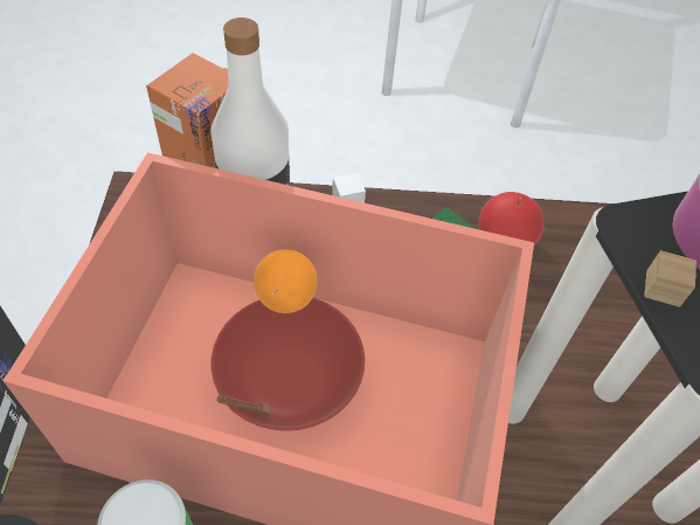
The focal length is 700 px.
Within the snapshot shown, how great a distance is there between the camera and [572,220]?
0.885 meters

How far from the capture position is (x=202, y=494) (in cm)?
62.5

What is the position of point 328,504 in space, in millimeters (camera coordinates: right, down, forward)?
(-17, 190, 551)

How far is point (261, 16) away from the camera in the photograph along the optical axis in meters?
2.245

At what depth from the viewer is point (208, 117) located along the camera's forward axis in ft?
2.266

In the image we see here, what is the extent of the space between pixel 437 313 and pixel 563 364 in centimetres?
14.7

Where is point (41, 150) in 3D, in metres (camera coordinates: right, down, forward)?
(-0.824, -0.300, 1.849)

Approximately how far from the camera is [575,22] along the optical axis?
2300 millimetres

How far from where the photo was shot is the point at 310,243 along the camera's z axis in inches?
28.17

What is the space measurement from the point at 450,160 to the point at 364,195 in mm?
1084

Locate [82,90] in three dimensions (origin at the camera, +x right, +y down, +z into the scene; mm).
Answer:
(-770, -495, 1997)

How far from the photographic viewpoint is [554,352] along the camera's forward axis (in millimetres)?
600

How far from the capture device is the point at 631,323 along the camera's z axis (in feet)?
2.617

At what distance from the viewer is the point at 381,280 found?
732 millimetres
